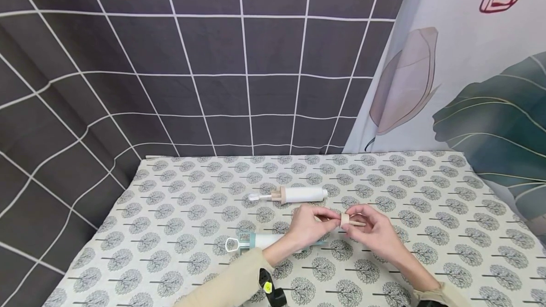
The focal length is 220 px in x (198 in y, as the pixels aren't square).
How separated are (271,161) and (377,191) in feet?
1.061

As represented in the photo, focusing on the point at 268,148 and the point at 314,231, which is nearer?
the point at 314,231

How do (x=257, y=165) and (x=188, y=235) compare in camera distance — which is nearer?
(x=188, y=235)

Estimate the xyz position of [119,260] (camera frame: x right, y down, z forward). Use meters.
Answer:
(-0.333, 0.258, 0.473)

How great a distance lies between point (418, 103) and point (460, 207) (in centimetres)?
31.3

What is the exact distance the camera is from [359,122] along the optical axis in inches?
24.49

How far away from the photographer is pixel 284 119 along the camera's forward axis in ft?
2.032

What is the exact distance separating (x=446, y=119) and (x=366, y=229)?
1.475 feet

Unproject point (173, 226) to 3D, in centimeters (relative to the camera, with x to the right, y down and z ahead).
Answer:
(-24.4, 20.0, 53.4)

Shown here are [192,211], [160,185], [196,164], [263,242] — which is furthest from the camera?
[196,164]

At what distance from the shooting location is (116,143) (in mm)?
617

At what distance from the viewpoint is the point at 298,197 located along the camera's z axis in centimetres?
55.1

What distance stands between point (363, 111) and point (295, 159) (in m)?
0.254

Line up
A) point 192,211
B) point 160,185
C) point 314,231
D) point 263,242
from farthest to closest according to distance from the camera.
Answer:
point 160,185, point 192,211, point 263,242, point 314,231

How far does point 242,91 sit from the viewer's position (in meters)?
0.545

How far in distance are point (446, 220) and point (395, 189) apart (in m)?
0.132

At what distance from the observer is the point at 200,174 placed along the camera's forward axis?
657mm

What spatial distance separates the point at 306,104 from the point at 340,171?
0.808 ft

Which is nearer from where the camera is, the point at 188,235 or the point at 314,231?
the point at 314,231

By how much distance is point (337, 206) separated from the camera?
56.2 centimetres

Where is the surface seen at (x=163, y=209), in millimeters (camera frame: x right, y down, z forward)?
(-286, 164, 568)

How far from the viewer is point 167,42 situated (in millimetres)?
448

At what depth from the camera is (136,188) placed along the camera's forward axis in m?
0.621
